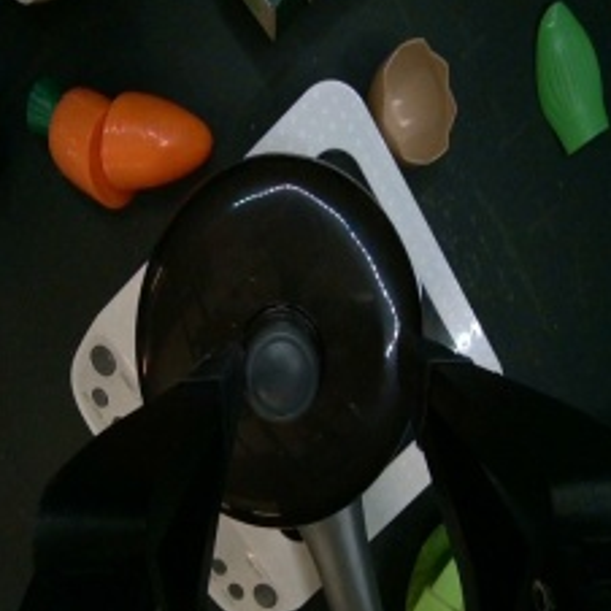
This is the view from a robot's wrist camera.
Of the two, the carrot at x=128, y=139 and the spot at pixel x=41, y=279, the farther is the spot at pixel x=41, y=279.
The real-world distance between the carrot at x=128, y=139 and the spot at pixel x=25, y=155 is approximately 2.9 inches.
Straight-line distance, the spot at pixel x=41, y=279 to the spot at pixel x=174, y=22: 5.2 inches.
